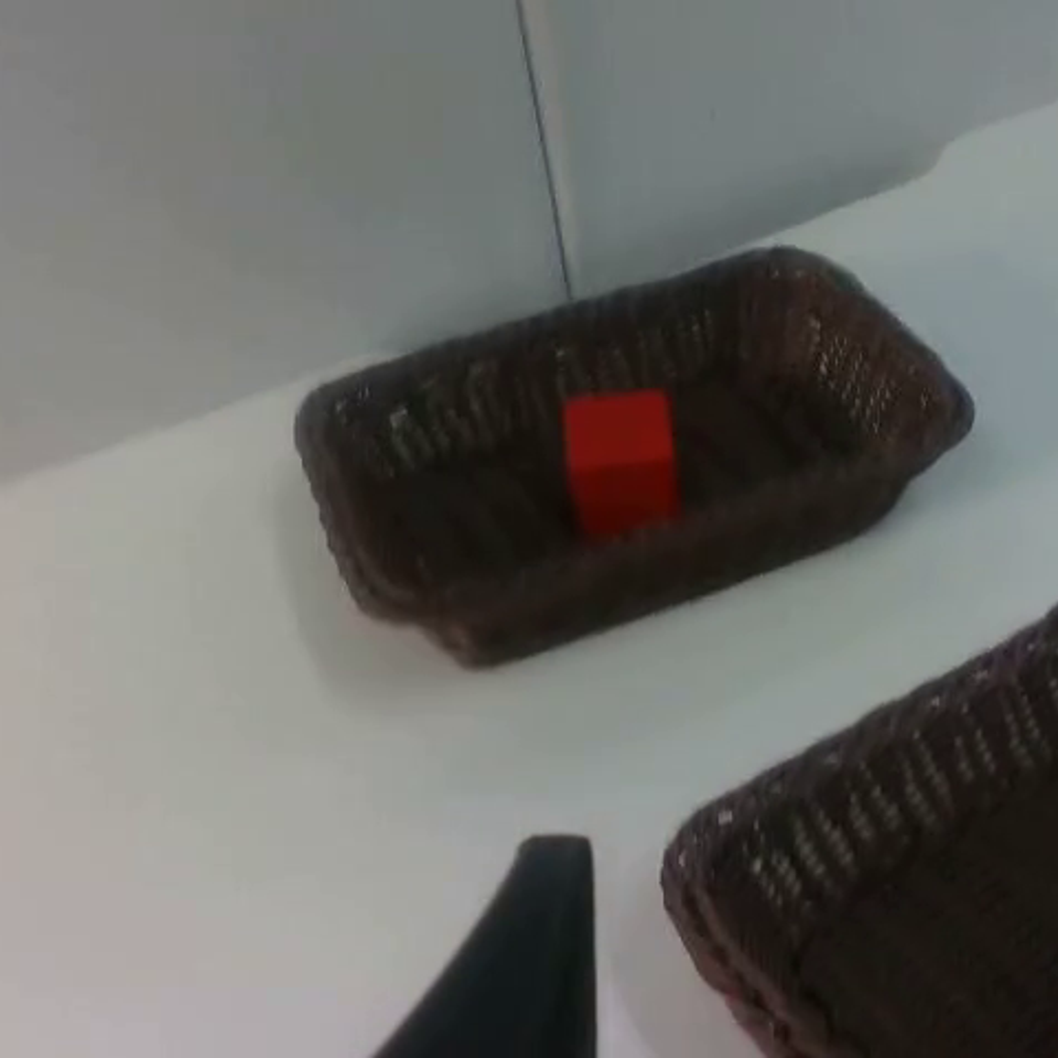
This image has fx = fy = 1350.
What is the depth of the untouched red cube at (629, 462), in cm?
61.3
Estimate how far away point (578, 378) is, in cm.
70.9
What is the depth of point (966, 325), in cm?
77.4
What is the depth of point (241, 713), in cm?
61.5
